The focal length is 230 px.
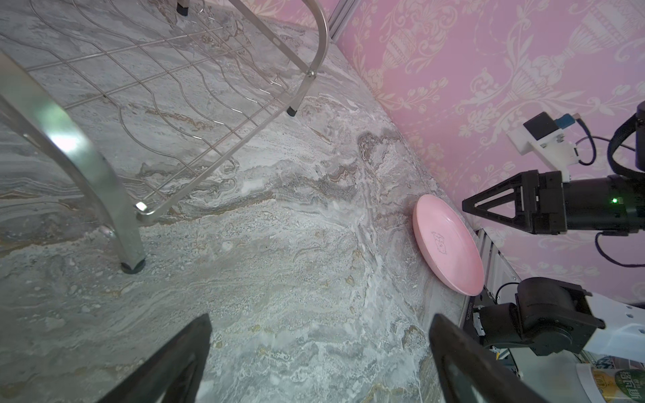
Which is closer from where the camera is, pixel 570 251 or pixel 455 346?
pixel 455 346

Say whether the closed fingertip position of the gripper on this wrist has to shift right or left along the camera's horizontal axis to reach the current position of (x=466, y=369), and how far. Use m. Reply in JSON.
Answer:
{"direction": "right", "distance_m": 0.049}

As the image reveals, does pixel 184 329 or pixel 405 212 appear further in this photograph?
pixel 405 212

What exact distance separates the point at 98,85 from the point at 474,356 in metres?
0.38

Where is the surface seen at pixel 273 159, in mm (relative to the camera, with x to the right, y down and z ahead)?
(-70, -53, 336)

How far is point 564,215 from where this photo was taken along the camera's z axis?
0.25 m

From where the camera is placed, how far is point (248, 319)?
222 millimetres

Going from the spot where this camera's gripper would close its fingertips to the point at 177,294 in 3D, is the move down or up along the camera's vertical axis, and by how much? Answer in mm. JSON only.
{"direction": "down", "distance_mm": 29}

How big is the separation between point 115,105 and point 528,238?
2.859 feet

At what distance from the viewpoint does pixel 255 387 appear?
0.659ft

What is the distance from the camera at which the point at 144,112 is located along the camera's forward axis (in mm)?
259

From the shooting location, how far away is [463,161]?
0.63 m

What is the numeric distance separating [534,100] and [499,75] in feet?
0.30

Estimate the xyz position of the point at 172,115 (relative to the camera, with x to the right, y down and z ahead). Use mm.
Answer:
(-182, -94, 278)

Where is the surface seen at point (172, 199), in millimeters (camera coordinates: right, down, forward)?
(-147, 2, 225)

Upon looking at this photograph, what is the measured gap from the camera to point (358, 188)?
418 mm

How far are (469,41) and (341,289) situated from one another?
0.62 meters

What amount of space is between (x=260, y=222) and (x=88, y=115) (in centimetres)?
19.9

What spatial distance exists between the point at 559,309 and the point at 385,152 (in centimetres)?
37.9

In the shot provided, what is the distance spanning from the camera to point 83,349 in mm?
158

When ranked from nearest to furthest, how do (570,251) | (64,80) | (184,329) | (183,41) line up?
1. (184,329)
2. (64,80)
3. (183,41)
4. (570,251)

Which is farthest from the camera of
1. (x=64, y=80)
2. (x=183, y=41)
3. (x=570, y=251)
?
(x=570, y=251)

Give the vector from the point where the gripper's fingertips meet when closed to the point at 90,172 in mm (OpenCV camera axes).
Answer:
(-100, -61, 5)

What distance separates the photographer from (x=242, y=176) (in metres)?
0.29

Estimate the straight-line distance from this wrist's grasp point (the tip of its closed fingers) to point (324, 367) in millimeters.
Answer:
188

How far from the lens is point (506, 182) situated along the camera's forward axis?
0.29 meters
